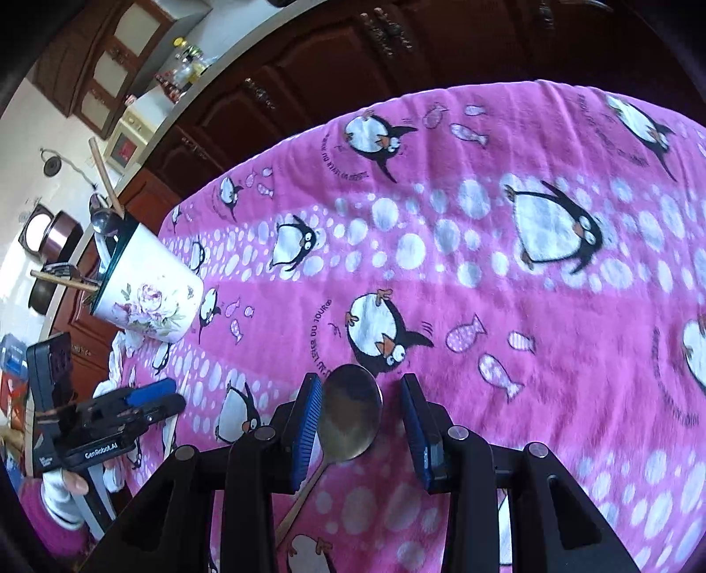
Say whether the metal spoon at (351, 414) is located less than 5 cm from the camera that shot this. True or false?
False.

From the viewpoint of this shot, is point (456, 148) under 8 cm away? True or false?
False.

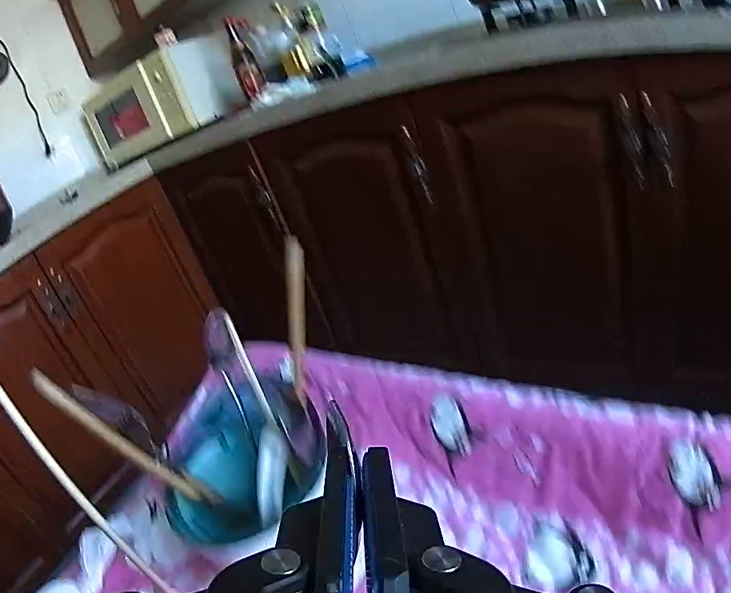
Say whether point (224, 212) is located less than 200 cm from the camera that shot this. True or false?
True.

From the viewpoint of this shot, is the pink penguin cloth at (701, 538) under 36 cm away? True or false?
True.

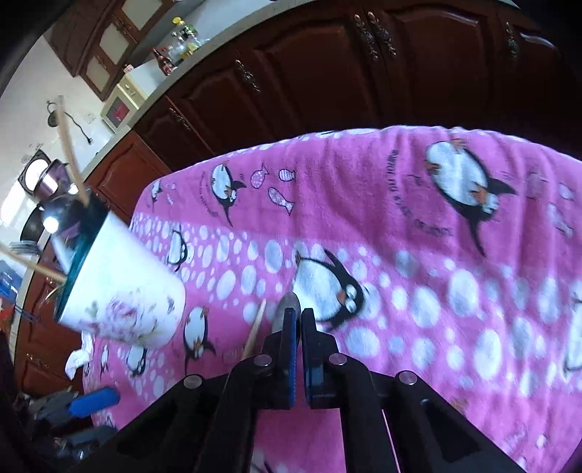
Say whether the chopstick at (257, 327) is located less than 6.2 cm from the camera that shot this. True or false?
False.

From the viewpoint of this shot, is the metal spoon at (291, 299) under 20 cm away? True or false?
True.

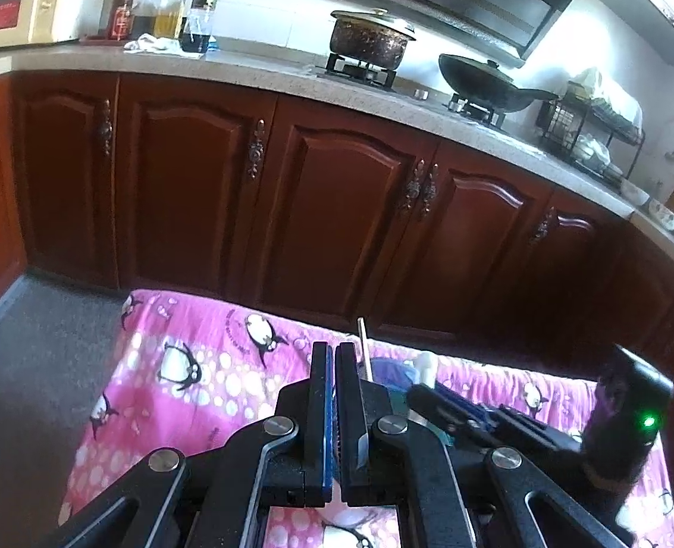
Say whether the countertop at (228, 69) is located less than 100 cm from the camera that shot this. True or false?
True.

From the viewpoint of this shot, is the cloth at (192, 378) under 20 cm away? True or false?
False.

